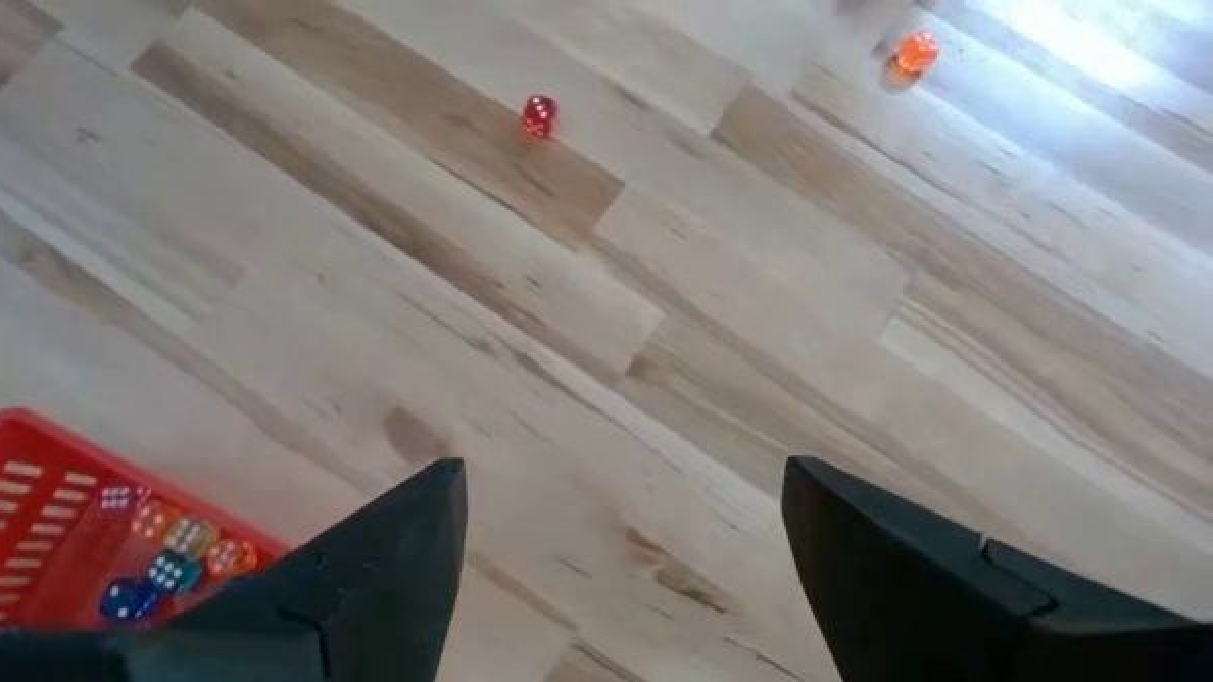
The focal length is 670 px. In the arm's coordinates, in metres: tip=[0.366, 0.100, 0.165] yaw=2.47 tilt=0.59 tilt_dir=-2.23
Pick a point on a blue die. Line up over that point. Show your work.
Blue die: pixel (131, 599)
Spot straight below the gripper: (600, 507)
Offset right in the picture ≈ -0.178 m
Offset up in the picture ≈ -0.036 m
Picture right, in the arm's axes = (cos(yaw), sin(yaw)) = (cos(2.47), sin(2.47)) = (-0.783, 0.622)
Picture up, in the arm's axes = (-sin(yaw), cos(yaw)) = (-0.622, -0.783)
Move = offset right × picture right + offset up × picture up = -0.178 × (-0.783, 0.622) + (-0.036) × (-0.622, -0.783) = (0.162, -0.083) m
Target = tip + move = (0.366, 0.100) + (0.162, -0.083) = (0.528, 0.017) m
Distance to move = √(0.162² + (-0.083)²) = 0.182 m
Lined up to begin with (within 0.02 m)? 0.182 ≥ 0.02, so no
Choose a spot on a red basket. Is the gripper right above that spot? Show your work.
Red basket: pixel (21, 550)
Spot straight below the gripper: (600, 507)
Offset right in the picture ≈ -0.218 m
Offset up in the picture ≈ -0.019 m
Picture right, in the arm's axes = (cos(yaw), sin(yaw)) = (cos(2.47), sin(2.47)) = (-0.783, 0.622)
Picture up, in the arm's axes = (-sin(yaw), cos(yaw)) = (-0.622, -0.783)
Move = offset right × picture right + offset up × picture up = -0.218 × (-0.783, 0.622) + (-0.019) × (-0.622, -0.783) = (0.183, -0.121) m
Target = tip + move = (0.366, 0.100) + (0.183, -0.121) = (0.549, -0.021) m
Distance to move = √(0.183² + (-0.121)²) = 0.219 m
Lined up (within 0.02 m)? 0.219 ≥ 0.02, so no
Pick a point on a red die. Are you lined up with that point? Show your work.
Red die: pixel (540, 111)
Spot straight below the gripper: (600, 507)
Offset right in the picture ≈ -0.028 m
Offset up in the picture ≈ 0.181 m
Picture right, in the arm's axes = (cos(yaw), sin(yaw)) = (cos(2.47), sin(2.47)) = (-0.783, 0.622)
Picture up, in the arm's axes = (-sin(yaw), cos(yaw)) = (-0.622, -0.783)
Move = offset right × picture right + offset up × picture up = -0.028 × (-0.783, 0.622) + 0.181 × (-0.622, -0.783) = (-0.091, -0.159) m
Target = tip + move = (0.366, 0.100) + (-0.091, -0.159) = (0.275, -0.059) m
Distance to move = √((-0.091)² + (-0.159)²) = 0.183 m
Lined up (within 0.02 m)? 0.183 ≥ 0.02, so no
